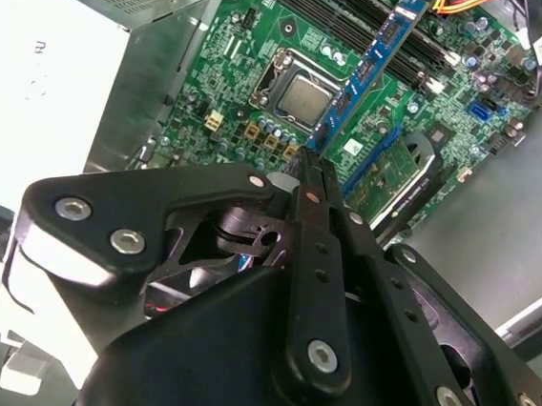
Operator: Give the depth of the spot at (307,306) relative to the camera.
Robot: 0.08 m
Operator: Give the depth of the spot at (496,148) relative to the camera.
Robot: 0.30 m
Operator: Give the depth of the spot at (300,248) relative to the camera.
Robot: 0.09 m
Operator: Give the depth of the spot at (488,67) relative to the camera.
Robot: 0.27 m
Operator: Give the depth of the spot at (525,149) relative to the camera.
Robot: 0.28 m
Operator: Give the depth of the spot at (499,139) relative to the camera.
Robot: 0.29 m
